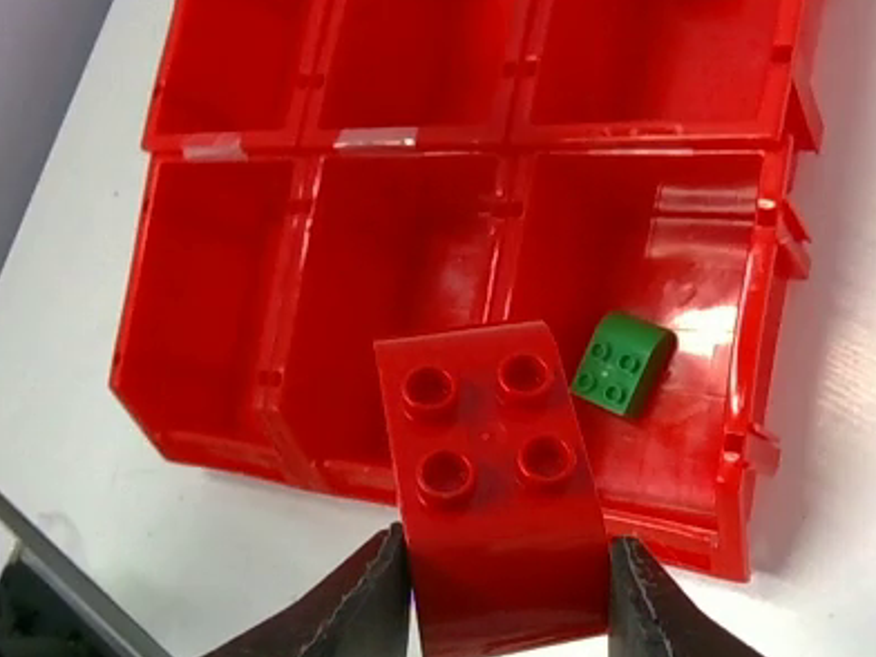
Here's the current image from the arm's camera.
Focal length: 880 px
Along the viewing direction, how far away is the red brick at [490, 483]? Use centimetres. Approximately 14.7 cm.
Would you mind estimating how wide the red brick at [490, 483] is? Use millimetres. roughly 32 mm
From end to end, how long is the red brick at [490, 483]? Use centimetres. Estimated 5.7 cm.
